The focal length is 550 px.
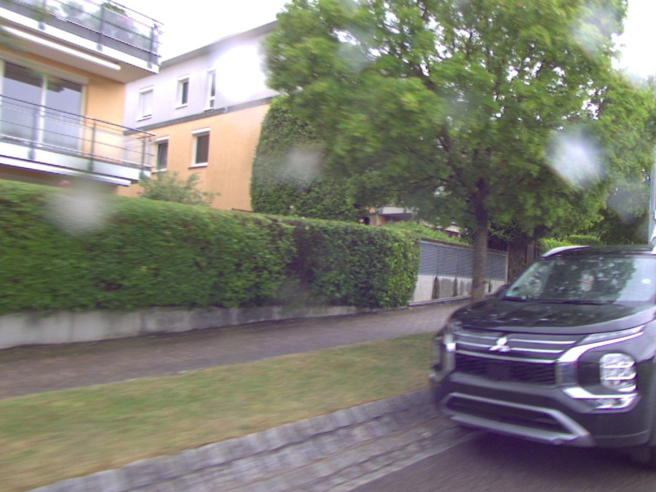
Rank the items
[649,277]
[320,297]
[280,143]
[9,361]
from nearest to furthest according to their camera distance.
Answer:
[649,277], [9,361], [320,297], [280,143]

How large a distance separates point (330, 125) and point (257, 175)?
11.0 metres

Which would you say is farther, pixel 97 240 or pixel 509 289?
pixel 97 240

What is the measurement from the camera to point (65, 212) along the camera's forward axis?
26.4 feet

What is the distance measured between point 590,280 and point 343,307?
738cm

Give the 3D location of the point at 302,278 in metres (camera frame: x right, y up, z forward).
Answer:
(-0.52, -0.64, 11.59)

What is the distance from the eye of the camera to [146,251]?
8.89 metres

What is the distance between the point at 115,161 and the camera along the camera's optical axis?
15918 mm

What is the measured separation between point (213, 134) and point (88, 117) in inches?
305

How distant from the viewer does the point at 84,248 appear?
327 inches

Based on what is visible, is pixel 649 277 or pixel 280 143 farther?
pixel 280 143

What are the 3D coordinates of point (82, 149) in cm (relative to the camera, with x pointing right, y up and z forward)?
(-661, 252, 1539)

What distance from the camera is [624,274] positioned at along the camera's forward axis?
22.0 feet

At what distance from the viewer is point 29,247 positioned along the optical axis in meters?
7.80

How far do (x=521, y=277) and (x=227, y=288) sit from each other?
5932mm

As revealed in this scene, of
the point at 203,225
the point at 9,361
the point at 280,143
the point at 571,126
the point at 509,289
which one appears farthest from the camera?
the point at 280,143

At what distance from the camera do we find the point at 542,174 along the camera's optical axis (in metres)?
6.85

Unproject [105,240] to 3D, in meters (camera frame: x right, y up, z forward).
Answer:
(-3.30, 0.07, 8.43)

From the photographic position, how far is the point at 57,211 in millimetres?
7968

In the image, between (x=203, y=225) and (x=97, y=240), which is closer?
(x=97, y=240)

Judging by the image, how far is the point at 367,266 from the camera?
12.7 metres

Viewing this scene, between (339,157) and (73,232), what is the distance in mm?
4056

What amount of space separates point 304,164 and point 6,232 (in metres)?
4.09
